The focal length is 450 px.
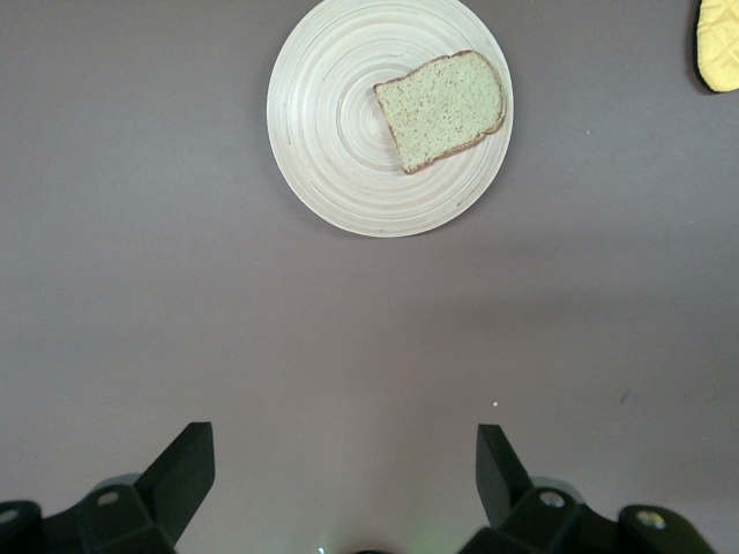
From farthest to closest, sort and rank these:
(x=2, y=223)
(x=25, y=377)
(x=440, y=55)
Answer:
(x=25, y=377) → (x=2, y=223) → (x=440, y=55)

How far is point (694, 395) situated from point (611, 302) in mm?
192

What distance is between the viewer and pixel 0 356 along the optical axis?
2.140 ft

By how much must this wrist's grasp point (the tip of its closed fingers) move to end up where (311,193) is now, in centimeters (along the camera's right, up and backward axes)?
(-7.0, 17.7, -41.7)

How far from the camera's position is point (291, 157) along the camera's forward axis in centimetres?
57.4

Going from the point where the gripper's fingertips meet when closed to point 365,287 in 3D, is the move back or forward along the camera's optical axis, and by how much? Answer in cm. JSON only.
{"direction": "forward", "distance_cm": 46.3}

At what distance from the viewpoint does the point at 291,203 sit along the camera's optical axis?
2.000 ft

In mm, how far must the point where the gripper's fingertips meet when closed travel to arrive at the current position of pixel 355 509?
600

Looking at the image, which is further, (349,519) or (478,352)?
(349,519)

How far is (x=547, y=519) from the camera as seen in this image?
9.8 cm

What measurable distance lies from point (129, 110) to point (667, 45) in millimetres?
699

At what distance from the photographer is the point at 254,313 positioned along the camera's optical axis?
24.98 inches

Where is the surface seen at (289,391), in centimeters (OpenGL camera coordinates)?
(-12.3, -16.1, -65.5)

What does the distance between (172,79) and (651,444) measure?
2.787 feet

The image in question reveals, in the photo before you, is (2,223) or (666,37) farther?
(2,223)

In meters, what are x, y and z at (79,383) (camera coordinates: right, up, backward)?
(-0.437, -0.151, -0.659)

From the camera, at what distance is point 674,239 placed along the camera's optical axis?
60.4 cm

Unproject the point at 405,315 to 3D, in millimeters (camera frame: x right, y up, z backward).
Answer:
(46, -47, -632)

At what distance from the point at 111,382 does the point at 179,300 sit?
16.8 centimetres

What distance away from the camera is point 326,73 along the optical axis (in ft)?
1.854

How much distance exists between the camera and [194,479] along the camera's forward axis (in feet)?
0.450

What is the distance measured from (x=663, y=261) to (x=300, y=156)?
511 mm

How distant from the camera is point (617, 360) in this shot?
63.7 cm

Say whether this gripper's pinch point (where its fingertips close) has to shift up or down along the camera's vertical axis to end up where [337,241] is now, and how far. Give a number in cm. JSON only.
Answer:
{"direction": "up", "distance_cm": 11.8}

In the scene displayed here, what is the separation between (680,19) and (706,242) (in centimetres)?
28.8

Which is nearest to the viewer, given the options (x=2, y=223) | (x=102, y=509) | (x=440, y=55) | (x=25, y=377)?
(x=102, y=509)

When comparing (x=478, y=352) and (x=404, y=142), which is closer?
(x=404, y=142)
